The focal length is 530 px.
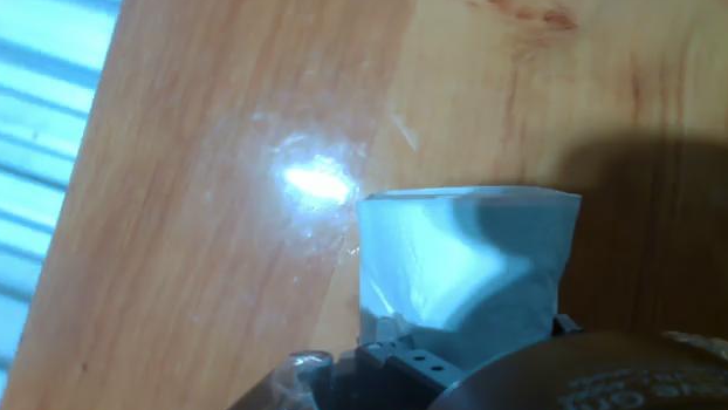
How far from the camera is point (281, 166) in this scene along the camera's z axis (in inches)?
12.34

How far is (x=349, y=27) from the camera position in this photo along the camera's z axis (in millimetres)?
311

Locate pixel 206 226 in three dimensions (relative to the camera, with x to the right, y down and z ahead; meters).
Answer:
(-0.093, 0.013, 0.316)

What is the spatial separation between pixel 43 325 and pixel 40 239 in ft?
0.167

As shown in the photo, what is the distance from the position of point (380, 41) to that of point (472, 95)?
0.062m

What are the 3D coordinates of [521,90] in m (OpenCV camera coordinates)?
(0.091, -0.066, 0.307)

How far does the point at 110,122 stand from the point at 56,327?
0.126 m

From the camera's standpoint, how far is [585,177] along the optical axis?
306mm

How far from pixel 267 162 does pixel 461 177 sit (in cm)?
11.4

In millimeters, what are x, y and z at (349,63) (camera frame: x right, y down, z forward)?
(-9, -82, 311)

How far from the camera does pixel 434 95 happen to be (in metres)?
0.309

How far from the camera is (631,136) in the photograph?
0.998 ft

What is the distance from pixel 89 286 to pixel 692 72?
1.225ft

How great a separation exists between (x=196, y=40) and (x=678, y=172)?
291mm

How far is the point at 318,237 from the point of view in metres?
0.313

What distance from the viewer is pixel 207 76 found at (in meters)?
0.315

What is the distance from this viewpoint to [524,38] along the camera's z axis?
30.7 cm

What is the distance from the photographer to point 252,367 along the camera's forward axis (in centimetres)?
31.5
